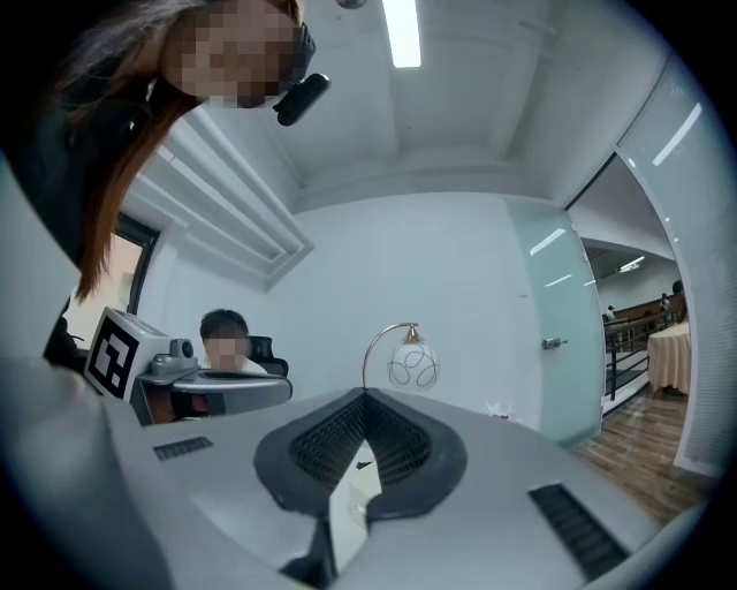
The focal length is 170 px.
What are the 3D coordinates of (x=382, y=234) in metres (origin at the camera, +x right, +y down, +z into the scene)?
(0.121, -0.588, 1.448)

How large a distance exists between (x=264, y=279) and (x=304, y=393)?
1150 mm

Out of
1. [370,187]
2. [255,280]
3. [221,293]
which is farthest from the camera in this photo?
[370,187]

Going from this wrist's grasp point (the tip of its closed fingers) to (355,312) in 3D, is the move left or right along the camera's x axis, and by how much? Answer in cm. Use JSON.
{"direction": "left", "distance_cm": 9.9}

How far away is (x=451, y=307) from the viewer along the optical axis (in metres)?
1.190

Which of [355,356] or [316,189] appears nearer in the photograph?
[355,356]

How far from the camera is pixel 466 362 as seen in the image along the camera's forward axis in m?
1.077

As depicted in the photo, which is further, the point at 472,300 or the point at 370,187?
the point at 370,187

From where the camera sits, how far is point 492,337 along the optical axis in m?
1.078

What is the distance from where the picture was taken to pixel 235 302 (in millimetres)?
1255

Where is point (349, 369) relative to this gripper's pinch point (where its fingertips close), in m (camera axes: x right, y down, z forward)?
(-0.137, 0.443, 1.131)

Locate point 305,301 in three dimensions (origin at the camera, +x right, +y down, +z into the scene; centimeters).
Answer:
(-54.6, -0.9, 145.3)

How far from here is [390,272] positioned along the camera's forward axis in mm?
1347

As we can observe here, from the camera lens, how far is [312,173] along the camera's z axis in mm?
2010

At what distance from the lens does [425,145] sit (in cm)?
171.7

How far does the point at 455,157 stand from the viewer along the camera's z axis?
1.676 m

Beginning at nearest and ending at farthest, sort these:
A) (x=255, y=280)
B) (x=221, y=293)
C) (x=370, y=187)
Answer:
1. (x=221, y=293)
2. (x=255, y=280)
3. (x=370, y=187)

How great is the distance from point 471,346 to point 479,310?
266 mm

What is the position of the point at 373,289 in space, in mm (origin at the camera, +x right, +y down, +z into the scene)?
(36, -97, 1343)

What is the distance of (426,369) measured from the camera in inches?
14.07

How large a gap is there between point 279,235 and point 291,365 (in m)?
1.118

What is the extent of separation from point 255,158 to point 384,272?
171.4 cm

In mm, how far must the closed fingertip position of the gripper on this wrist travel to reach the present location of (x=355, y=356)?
1201

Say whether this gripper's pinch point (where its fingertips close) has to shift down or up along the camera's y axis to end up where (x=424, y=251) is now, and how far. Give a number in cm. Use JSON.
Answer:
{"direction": "up", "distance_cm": 45.9}

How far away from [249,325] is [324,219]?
123.8 centimetres

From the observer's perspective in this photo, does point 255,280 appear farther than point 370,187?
No

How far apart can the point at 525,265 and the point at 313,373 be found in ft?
6.351
